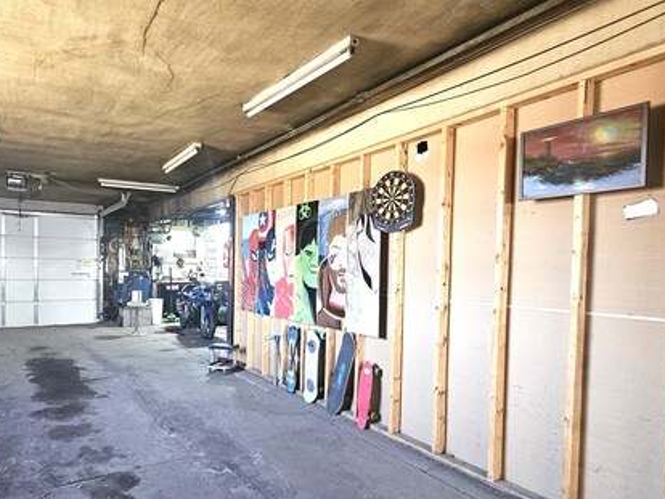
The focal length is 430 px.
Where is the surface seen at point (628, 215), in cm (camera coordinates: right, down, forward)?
(152, -16, 258)

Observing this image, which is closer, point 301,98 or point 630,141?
point 630,141

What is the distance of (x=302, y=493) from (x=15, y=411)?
3.03 meters

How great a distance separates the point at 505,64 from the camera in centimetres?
315

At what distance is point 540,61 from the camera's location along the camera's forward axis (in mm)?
2971

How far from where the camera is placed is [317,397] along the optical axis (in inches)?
176

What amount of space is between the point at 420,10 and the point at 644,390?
96.2 inches

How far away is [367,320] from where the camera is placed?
157 inches

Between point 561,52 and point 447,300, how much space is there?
1.70m

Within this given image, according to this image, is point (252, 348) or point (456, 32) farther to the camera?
point (252, 348)

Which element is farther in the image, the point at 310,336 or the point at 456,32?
the point at 310,336

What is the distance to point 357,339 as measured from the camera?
417 cm

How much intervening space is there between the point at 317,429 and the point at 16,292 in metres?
8.77

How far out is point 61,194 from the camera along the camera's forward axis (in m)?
8.85

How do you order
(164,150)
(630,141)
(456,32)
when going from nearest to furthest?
(630,141) < (456,32) < (164,150)

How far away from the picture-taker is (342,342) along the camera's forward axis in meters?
4.27

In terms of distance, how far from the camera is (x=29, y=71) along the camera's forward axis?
3208mm

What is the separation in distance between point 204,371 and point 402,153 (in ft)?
12.6

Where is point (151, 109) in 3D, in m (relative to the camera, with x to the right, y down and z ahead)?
(-1.86, -1.41, 4.19)

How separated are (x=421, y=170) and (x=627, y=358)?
74.7 inches

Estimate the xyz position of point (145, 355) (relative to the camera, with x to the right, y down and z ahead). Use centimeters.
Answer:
(-305, 172, 637)

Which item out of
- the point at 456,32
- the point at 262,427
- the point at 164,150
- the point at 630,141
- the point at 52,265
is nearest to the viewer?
the point at 630,141

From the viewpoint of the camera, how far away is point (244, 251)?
5957mm
